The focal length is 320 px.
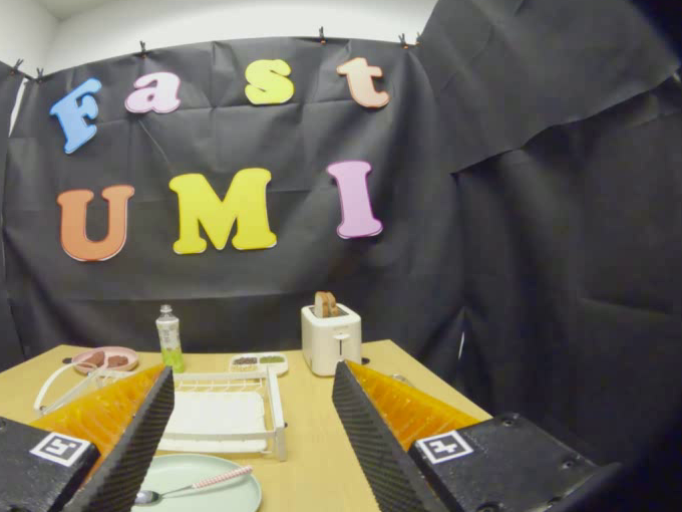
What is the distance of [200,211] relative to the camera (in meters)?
0.97

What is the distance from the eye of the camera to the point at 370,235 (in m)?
1.11

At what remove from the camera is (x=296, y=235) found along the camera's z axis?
1045 millimetres

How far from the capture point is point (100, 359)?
69.6cm

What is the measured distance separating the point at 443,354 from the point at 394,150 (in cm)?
89.0

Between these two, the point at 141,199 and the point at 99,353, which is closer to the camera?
the point at 99,353

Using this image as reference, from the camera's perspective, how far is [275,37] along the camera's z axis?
102.3cm

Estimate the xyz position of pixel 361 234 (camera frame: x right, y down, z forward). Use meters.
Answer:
(0.071, -0.082, 1.096)

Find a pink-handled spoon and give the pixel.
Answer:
[193,486]

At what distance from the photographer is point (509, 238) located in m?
0.90

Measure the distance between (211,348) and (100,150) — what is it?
920mm

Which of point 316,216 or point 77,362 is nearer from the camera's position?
point 77,362

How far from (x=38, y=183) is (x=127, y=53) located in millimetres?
771

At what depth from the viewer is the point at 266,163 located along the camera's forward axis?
3.352 ft

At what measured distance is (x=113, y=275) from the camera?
0.89 m

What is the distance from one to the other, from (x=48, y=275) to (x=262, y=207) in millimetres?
854

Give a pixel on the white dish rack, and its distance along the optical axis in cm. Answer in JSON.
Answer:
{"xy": [224, 414], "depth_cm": 51.8}

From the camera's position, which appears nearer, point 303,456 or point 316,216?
point 303,456

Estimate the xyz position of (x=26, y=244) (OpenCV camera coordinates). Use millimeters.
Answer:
(-1125, -33, 758)
